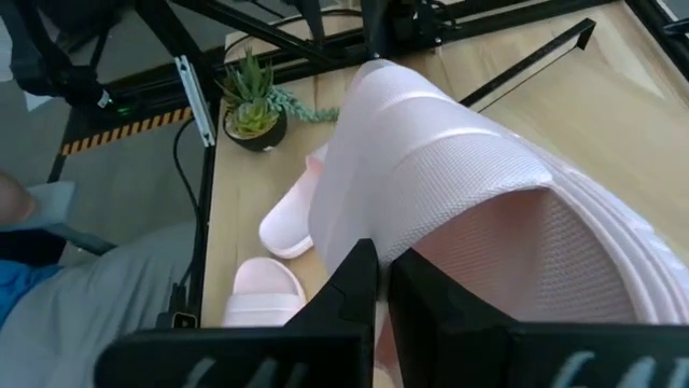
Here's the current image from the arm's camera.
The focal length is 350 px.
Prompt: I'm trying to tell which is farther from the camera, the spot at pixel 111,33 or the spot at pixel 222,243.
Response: spot at pixel 111,33

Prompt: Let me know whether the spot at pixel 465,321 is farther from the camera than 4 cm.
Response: Yes

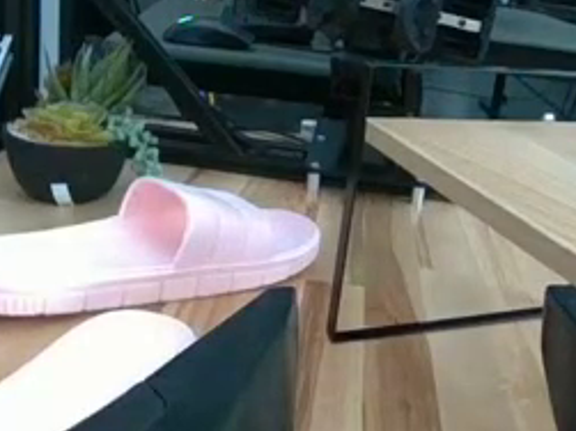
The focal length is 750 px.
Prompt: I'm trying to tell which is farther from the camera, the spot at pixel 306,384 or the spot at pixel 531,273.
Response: spot at pixel 531,273

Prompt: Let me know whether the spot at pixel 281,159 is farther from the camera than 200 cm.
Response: No

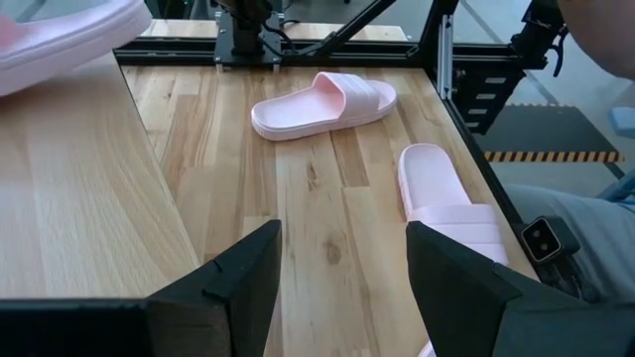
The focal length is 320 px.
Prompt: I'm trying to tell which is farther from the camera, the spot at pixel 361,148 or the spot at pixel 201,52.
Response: spot at pixel 201,52

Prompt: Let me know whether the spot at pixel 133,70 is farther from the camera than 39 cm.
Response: Yes

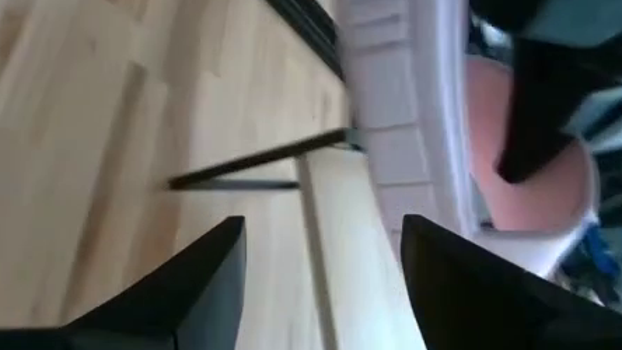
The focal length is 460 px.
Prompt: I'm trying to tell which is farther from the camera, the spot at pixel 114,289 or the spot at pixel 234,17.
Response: spot at pixel 234,17

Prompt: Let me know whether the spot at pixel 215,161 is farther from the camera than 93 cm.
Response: No

